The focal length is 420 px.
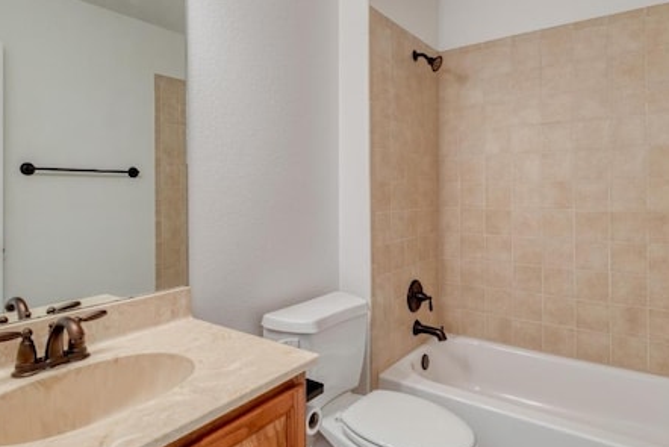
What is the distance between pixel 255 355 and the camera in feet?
3.46

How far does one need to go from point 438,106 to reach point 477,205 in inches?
25.6

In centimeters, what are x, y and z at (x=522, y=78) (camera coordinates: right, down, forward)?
(105, -81, 223)

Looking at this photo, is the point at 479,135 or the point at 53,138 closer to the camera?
the point at 53,138

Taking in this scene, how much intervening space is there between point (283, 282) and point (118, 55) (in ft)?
3.26

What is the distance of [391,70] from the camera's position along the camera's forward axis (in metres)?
2.05

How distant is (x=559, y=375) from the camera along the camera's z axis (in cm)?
217

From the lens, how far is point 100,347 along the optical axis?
114 centimetres

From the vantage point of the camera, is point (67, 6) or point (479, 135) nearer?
point (67, 6)

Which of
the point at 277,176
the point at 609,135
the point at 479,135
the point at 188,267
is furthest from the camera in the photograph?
the point at 479,135

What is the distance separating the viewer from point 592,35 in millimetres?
2024

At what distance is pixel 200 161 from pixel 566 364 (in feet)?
6.65

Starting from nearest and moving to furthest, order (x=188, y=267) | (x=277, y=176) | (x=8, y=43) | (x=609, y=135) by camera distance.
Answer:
(x=8, y=43) → (x=188, y=267) → (x=277, y=176) → (x=609, y=135)

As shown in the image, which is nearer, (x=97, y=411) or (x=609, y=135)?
(x=97, y=411)

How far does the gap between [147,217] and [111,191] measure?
0.13 m

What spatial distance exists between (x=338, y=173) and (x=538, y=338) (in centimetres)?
142

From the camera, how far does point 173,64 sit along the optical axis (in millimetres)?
1317

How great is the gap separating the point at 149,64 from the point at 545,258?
2072 mm

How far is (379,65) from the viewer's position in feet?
6.41

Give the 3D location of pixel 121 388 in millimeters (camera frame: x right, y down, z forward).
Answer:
(-525, 406, 1086)

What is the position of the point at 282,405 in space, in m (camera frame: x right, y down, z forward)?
(-0.12, 0.41, 0.98)

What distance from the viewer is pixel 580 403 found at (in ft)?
6.95

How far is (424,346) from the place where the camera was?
2.35 meters
